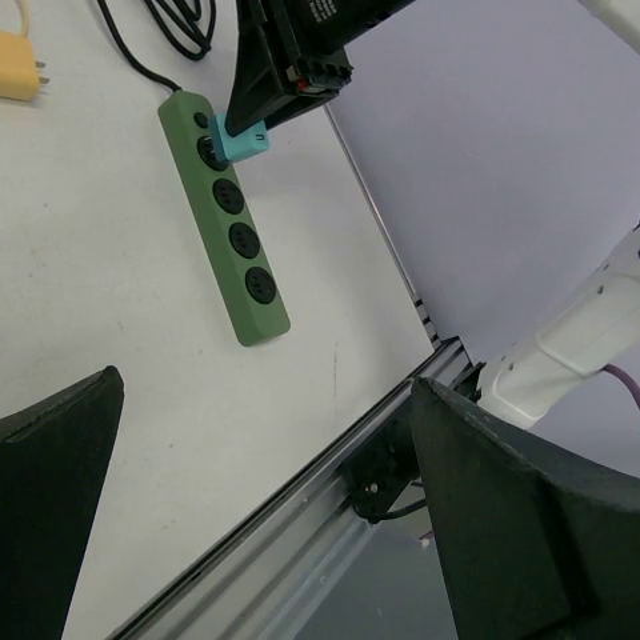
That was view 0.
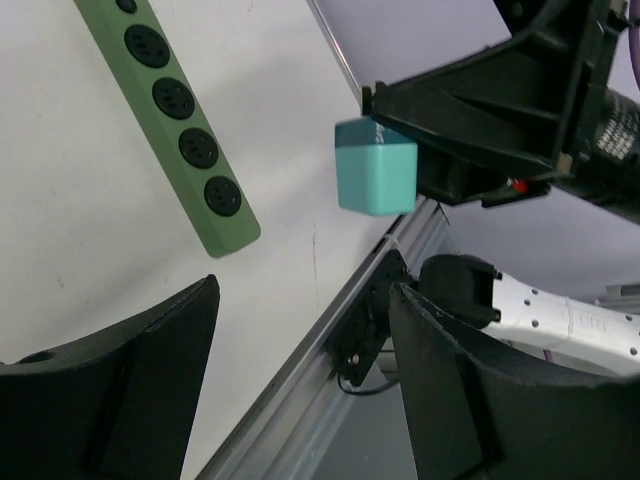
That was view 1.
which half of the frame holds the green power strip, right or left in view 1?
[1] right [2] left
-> 2
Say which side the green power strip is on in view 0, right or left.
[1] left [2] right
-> 1
